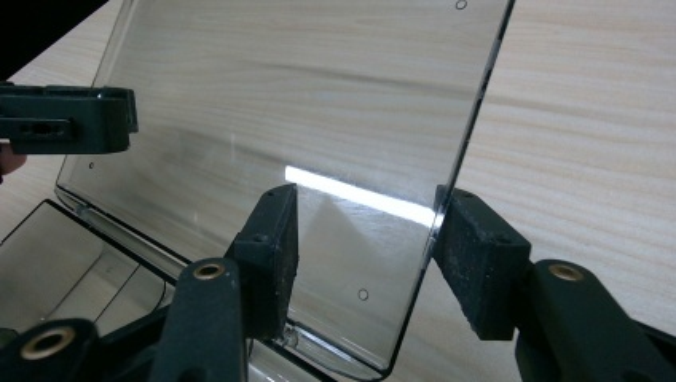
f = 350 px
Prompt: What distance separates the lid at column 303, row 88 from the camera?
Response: 23.6cm or so.

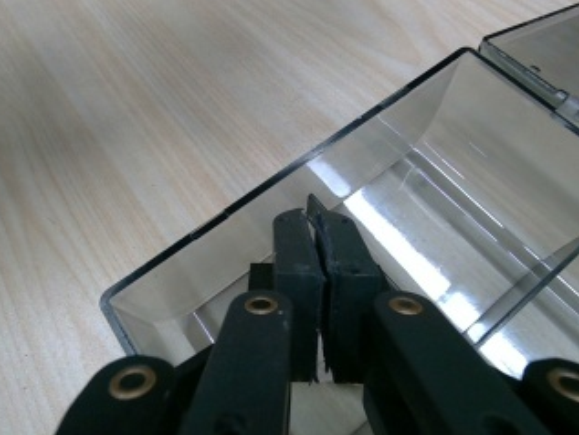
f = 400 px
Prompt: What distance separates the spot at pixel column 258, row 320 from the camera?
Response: 6.6cm or so.

